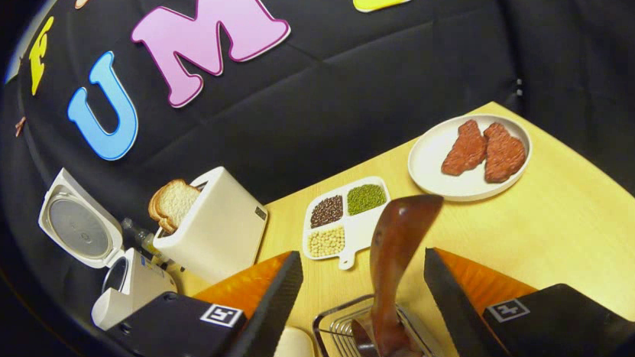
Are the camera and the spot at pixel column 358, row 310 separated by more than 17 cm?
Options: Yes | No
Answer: Yes
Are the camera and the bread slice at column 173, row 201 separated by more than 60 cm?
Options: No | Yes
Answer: No
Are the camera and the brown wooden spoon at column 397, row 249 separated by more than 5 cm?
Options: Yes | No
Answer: Yes
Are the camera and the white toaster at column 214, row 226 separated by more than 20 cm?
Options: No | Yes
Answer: Yes
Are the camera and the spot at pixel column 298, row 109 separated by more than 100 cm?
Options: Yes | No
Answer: No
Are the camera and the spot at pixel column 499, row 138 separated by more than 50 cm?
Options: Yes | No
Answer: No
